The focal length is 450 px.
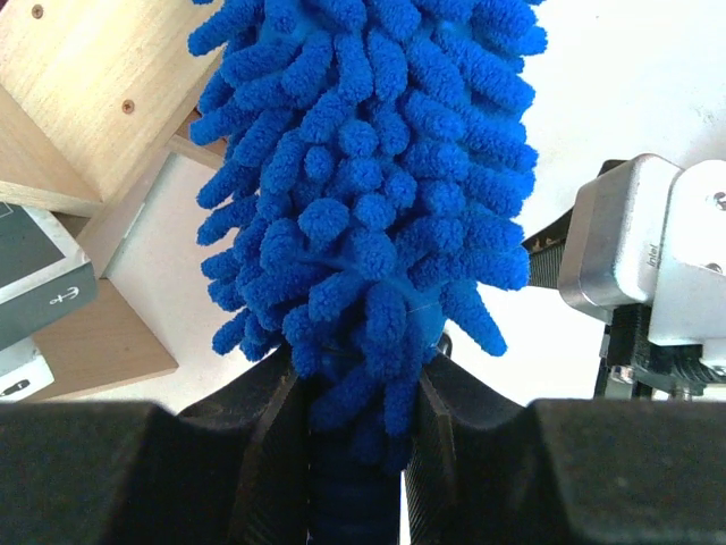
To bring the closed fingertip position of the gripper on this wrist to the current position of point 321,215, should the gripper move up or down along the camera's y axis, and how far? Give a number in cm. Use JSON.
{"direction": "up", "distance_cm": 3.1}

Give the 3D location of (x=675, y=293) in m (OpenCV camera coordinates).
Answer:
(0.071, 0.005, 0.100)

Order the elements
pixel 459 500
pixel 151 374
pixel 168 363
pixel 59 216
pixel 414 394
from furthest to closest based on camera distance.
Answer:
1. pixel 168 363
2. pixel 151 374
3. pixel 59 216
4. pixel 414 394
5. pixel 459 500

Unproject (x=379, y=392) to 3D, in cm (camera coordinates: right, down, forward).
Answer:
(0.4, 2.9, 10.6)

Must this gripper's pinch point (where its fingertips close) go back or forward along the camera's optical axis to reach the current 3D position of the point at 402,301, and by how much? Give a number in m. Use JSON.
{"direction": "back", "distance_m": 0.044}

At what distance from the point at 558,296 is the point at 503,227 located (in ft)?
1.154

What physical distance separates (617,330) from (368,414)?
67 millimetres

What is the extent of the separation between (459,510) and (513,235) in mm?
65

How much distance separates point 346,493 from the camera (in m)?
0.108

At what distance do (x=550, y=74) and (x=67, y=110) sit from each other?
40.9cm

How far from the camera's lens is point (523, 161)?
10.7 cm

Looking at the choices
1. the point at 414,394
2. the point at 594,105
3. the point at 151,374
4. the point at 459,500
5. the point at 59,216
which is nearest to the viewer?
the point at 459,500

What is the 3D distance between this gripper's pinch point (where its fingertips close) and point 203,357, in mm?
418

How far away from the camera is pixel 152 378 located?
49.4 cm

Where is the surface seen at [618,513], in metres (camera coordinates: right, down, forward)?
(0.017, 0.016, 0.030)

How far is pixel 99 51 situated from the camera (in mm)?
260

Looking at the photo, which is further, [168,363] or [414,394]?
[168,363]

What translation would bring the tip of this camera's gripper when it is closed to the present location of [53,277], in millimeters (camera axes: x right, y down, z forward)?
(-149, -15, 65)

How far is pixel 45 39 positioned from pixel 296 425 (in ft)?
1.020

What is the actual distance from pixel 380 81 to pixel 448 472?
0.266 feet

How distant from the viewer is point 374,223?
0.332ft

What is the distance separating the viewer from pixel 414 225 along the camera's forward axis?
0.105 meters

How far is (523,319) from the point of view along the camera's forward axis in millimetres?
430

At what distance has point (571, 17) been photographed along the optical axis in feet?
1.407

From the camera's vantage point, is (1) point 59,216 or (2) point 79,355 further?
(2) point 79,355

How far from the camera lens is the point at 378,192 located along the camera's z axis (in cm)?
10.5

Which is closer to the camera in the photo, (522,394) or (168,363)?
(522,394)
